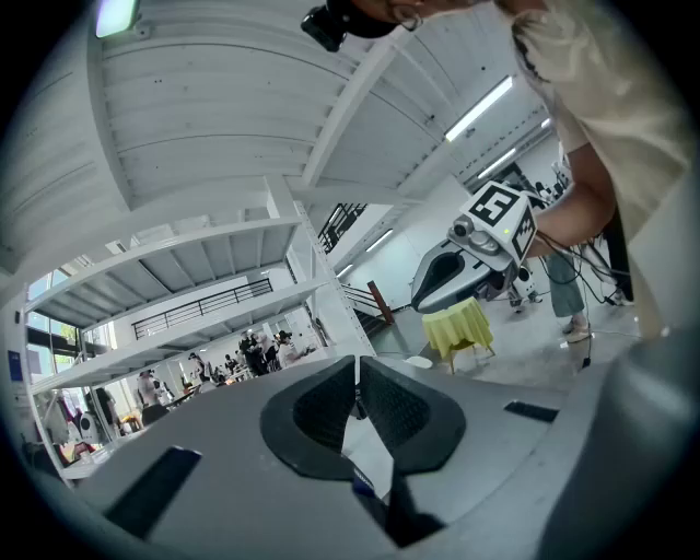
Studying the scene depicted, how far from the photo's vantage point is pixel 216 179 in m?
1.216

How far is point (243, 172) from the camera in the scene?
1.346 m

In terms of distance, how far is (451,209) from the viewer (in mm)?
3841

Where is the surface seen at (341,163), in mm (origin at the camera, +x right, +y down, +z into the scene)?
(-173, -1599, 2008)

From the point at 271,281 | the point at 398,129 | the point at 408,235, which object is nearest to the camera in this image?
the point at 398,129

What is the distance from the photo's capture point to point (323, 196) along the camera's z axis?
208.1 centimetres

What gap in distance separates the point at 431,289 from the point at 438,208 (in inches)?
189.68

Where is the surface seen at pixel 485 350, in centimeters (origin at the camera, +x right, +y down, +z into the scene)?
(155.8, 85.6, 157.5)

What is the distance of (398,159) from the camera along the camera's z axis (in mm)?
2432

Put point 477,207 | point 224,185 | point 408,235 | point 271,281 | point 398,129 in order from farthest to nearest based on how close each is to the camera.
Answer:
point 271,281 → point 408,235 → point 398,129 → point 224,185 → point 477,207

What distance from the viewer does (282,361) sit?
304.1 centimetres

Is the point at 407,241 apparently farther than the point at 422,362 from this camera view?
Yes

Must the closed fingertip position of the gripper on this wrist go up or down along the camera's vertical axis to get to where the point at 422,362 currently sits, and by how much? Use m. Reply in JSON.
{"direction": "down", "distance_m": 0.701}

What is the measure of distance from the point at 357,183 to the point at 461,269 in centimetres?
284.5

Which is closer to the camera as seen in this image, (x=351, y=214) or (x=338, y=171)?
(x=338, y=171)

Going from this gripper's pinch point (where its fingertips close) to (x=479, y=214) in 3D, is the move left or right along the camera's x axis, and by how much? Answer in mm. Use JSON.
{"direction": "right", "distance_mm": 154}

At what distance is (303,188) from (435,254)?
200.5 cm

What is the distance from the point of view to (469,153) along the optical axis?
3.069 m

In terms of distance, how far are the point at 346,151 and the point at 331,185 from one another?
0.496 m

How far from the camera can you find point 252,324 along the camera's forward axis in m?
1.089

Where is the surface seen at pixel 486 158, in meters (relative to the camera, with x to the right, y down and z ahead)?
(3.793, -3.489, 3.342)

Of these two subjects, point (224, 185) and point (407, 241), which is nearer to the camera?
point (224, 185)

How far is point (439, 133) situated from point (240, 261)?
3.427m

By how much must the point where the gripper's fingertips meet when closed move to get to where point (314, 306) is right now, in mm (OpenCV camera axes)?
(-324, 168, 1169)

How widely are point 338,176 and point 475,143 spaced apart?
356.4 centimetres

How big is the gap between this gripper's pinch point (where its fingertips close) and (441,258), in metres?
0.182

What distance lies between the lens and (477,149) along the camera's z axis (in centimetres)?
296.4
